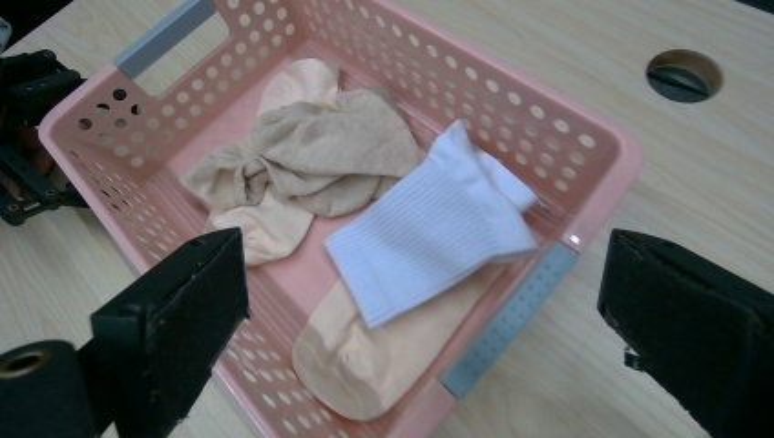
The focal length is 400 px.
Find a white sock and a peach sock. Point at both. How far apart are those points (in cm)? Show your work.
White sock: at (437, 223), depth ≈ 23.6 cm
Peach sock: at (375, 356), depth ≈ 23.8 cm
Gap in the image plane ≈ 8.8 cm
Depth gap = 23.8 − 23.6 = 0.2 cm
Distance = √(gap in the image plane² + depth gap²) = √(8.8² + 0.2²) = 8.8 cm
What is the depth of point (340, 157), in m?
0.267
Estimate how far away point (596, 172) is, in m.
0.211
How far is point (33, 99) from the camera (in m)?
0.297
